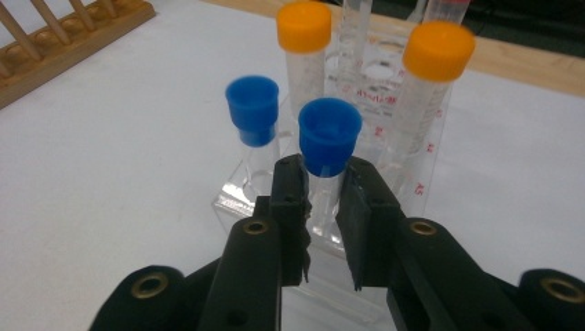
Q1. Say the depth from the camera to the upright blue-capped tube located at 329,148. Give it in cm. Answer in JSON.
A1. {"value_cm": 6.7}

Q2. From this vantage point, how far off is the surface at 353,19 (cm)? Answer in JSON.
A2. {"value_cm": 17.6}

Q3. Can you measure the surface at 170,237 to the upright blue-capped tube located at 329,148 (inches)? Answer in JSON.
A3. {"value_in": 6.3}

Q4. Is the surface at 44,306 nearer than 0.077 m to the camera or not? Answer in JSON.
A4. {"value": false}

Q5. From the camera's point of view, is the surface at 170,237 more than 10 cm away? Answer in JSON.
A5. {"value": true}

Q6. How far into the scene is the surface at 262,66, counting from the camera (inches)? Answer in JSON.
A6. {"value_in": 11.5}

